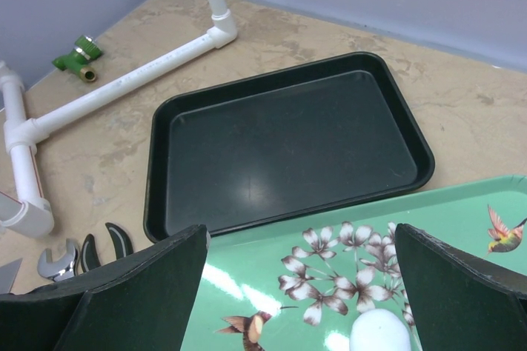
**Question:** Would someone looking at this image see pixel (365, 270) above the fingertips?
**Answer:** No

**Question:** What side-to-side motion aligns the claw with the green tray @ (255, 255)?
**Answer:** 2.0 inches left

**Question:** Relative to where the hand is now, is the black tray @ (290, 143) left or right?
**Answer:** Left

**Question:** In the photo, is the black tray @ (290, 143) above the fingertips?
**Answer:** Yes

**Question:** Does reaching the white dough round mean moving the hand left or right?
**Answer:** Right

